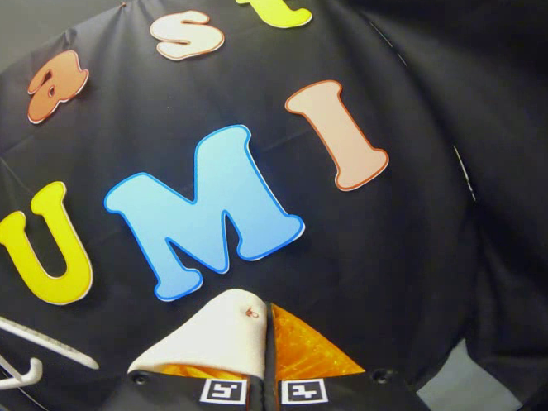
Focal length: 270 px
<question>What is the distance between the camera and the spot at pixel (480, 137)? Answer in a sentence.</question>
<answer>The distance from the camera to the spot at pixel (480, 137) is 0.479 m.</answer>
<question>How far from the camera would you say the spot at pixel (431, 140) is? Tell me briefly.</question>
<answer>The depth of the spot at pixel (431, 140) is 0.568 m.</answer>
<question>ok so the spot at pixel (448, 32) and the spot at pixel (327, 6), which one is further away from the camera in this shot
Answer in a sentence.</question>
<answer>Of the spot at pixel (448, 32) and the spot at pixel (327, 6), the one with the larger depth is the spot at pixel (327, 6).</answer>
